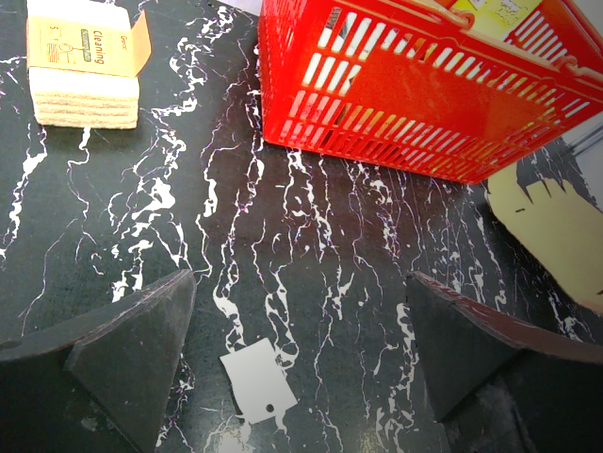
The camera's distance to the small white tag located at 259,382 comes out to 13.4 inches.
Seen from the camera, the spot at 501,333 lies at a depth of 3.3 inches.
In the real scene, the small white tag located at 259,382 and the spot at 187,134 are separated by 11.9 inches, point to point.
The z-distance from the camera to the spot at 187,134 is 17.9 inches.
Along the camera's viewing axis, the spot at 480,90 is 16.4 inches out.
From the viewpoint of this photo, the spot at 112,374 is 3.4 inches away.
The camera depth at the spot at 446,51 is 14.7 inches.
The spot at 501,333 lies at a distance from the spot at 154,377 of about 3.8 inches.
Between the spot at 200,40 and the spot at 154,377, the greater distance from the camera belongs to the spot at 200,40.
